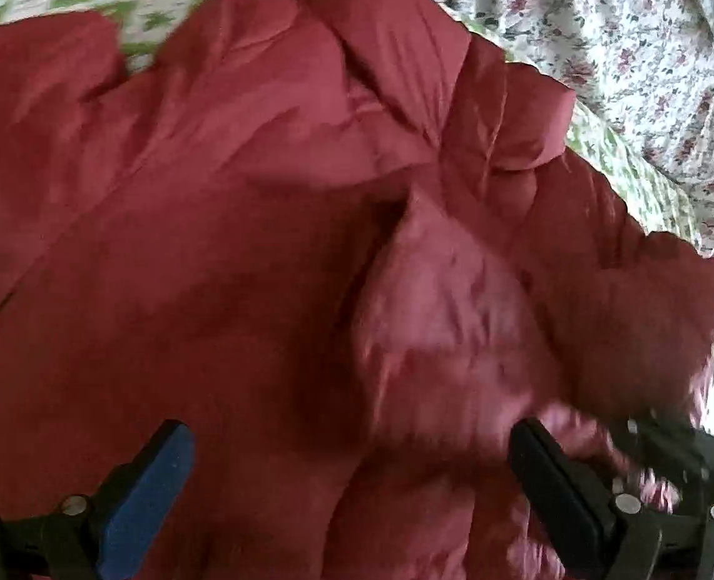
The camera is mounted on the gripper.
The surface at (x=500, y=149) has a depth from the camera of 27.0 cm.
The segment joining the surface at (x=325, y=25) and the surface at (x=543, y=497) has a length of 24.4 cm.
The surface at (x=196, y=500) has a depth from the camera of 11.0 cm.
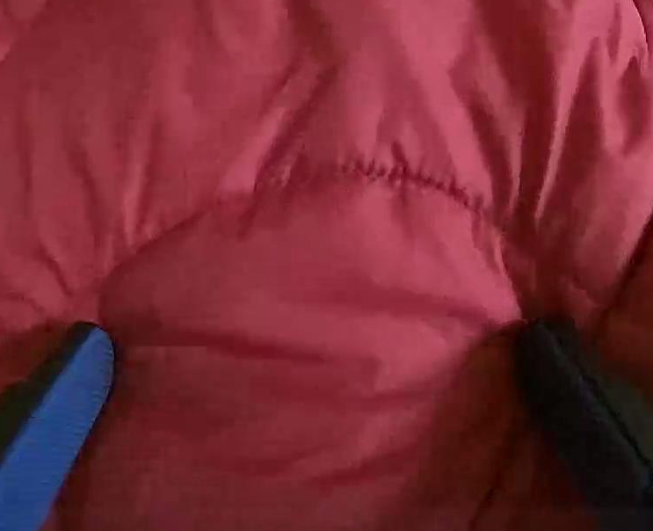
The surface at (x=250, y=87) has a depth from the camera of 10.4 cm.
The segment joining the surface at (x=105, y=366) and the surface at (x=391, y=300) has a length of 5.7 cm.
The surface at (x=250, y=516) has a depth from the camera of 8.8 cm.
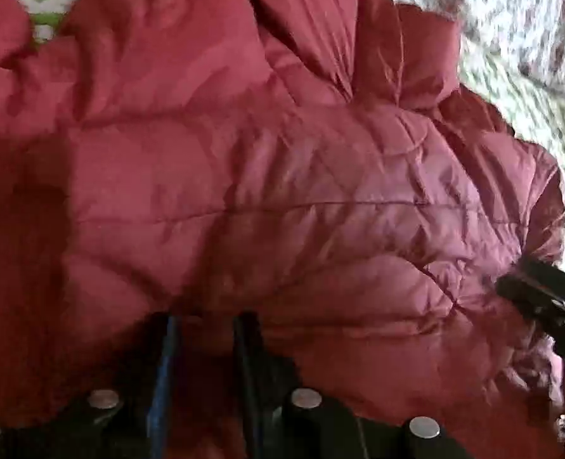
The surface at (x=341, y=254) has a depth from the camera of 14.4 cm.
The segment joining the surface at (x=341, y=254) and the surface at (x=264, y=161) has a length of 4.4 cm.
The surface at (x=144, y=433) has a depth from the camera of 6.7 cm.
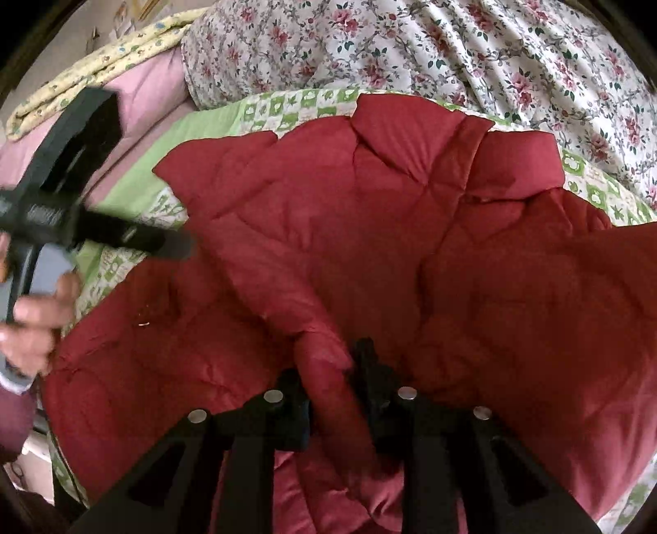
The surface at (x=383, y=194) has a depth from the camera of 23.1 cm.
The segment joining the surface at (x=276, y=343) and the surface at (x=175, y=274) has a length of 12.6 cm.
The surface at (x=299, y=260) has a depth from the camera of 18.4 cm.
